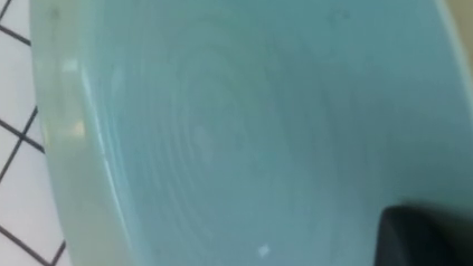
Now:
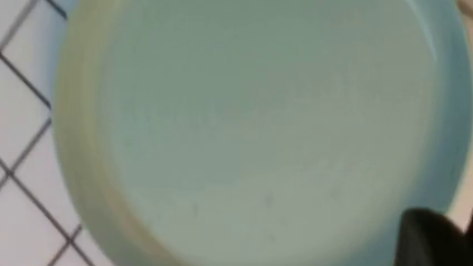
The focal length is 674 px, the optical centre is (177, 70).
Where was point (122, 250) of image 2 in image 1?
out of view
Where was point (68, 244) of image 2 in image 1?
out of view
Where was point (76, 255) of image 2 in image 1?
out of view
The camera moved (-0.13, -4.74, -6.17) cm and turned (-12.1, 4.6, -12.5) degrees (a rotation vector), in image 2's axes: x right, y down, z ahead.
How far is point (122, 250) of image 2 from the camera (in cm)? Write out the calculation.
In image 1: out of view, so can't triangulate
Estimated depth: about 39.1 cm
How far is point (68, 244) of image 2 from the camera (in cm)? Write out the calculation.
In image 1: out of view, so can't triangulate
Estimated depth: about 43.3 cm
